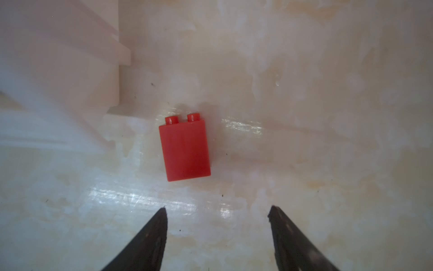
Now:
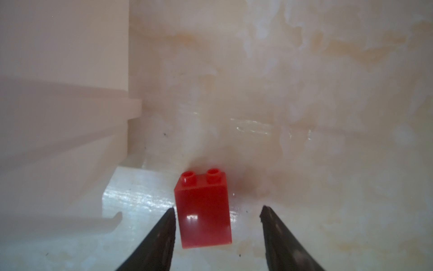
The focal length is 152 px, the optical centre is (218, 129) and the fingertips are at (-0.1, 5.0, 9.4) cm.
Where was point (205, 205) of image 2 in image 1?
[186, 140]
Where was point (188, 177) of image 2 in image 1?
[173, 118]
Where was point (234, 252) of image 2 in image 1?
[217, 193]
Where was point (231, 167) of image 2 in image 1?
[211, 113]
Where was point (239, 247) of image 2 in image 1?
[221, 188]
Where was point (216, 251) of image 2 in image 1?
[201, 191]
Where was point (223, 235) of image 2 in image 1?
[203, 168]
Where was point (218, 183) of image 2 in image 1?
[198, 120]
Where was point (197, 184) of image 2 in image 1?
[179, 122]
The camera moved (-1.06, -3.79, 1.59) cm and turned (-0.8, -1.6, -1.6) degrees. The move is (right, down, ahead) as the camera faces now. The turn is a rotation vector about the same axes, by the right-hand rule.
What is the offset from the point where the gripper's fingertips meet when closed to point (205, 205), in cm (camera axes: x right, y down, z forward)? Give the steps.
Same point in image 1: (186, 140)
Lens distortion: small
Without the rotation = (186, 140) rotated by (0.8, 1.6, 1.6) degrees = (190, 137)
Shift in y = 137 - 205 = -68 px
Pixels from centre = 137 - 129 = 8 px
Depth = (focal length * move down - pixels from centre * move ahead) / shift = (152 * (-3.79) - 8 * 1.59) / (-68) = (-576.08 - 12.72) / (-68) = -588.8 / (-68) = 8.7 cm
Right of the camera ≈ -0.7 cm
Down from the camera ≈ 4.1 cm
Offset = (right, down, depth) - fingertips = (-0.7, 4.1, 8.7) - (-0.1, 5.0, 9.4) = (-0.6, -0.9, -0.7) cm
Between the fingers? maybe
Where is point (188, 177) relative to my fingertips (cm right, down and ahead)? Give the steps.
Same point in image 1: (173, 118)
Lens distortion: small
Without the rotation = (173, 118) rotated by (0.8, 1.6, 1.6) degrees = (178, 115)
Shift in y = 115 - 177 = -62 px
Pixels from centre = 115 - 129 = -14 px
Depth = (focal length * move down - pixels from centre * move ahead) / shift = (152 * (-3.79) - (-14) * 1.59) / (-62) = (-576.08 - (-22.26)) / (-62) = -553.82 / (-62) = 8.9 cm
Right of the camera ≈ -1.7 cm
Down from the camera ≈ 2.6 cm
Offset = (right, down, depth) - fingertips = (-1.7, 2.6, 8.9) - (-0.1, 5.0, 9.4) = (-1.6, -2.4, -0.5) cm
Between the fingers? no
